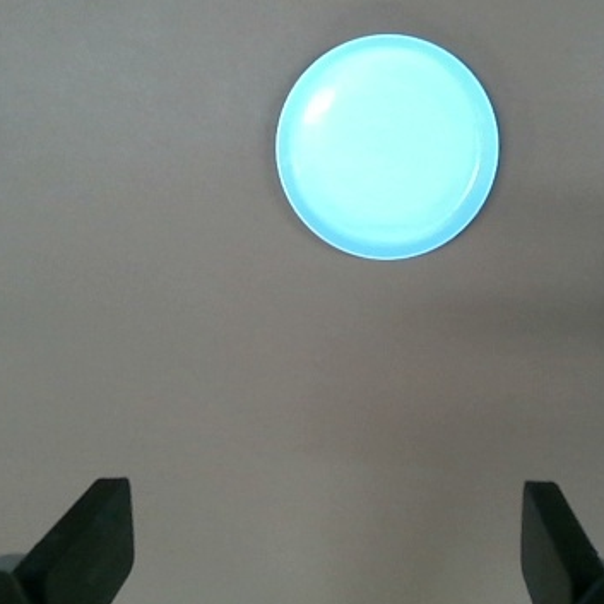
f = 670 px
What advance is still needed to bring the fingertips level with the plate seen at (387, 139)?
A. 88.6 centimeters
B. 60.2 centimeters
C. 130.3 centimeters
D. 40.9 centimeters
D. 40.9 centimeters
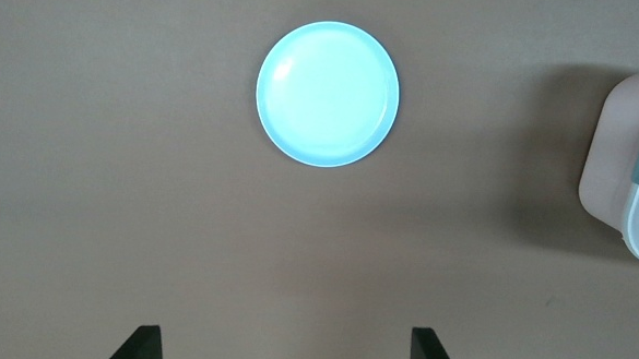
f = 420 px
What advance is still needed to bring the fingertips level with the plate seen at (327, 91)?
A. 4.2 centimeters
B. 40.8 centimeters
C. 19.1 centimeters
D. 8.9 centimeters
B. 40.8 centimeters
